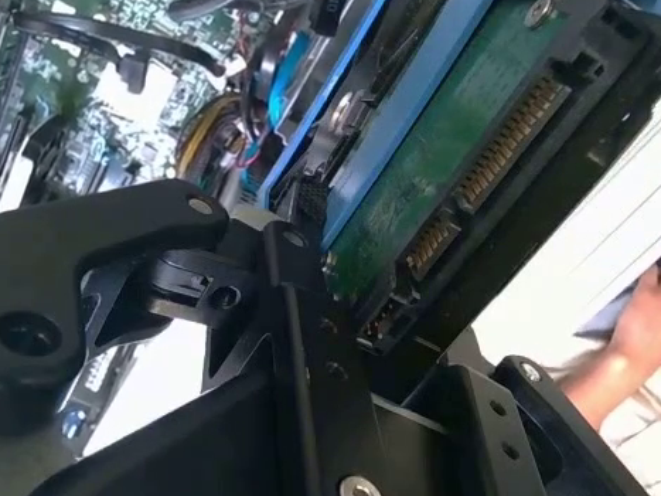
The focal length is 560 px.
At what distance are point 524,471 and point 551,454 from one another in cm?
2.6

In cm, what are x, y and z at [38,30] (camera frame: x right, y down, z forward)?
(-13.3, -9.9, 25.2)

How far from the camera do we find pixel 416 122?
124 mm

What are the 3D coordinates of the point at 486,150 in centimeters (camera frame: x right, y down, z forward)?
(2.7, -1.7, 9.8)

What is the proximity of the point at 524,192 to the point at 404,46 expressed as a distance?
0.229ft

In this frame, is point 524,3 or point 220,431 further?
point 524,3

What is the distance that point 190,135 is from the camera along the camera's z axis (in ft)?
1.103

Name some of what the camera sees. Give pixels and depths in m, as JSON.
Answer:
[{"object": "disk", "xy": [455, 184], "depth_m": 0.101}]

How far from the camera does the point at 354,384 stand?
8.0 centimetres

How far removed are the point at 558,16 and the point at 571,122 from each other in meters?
0.019

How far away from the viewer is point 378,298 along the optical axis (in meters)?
0.109

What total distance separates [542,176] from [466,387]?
38mm

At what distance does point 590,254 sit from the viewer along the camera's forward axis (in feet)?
1.622

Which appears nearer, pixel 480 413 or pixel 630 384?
pixel 480 413

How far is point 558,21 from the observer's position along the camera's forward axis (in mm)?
92

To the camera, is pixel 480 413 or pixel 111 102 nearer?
pixel 480 413

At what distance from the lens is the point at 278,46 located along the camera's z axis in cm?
28.1

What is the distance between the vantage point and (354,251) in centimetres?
12.5
